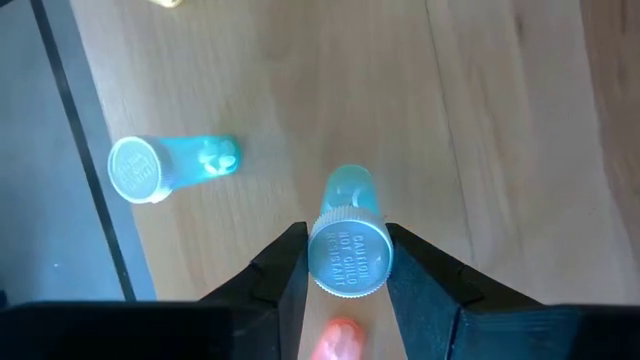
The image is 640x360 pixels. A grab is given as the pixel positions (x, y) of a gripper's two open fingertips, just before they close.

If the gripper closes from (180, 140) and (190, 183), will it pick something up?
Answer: No

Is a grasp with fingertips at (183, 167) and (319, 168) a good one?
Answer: No

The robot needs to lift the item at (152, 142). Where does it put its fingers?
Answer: [[174, 109], [196, 212]]

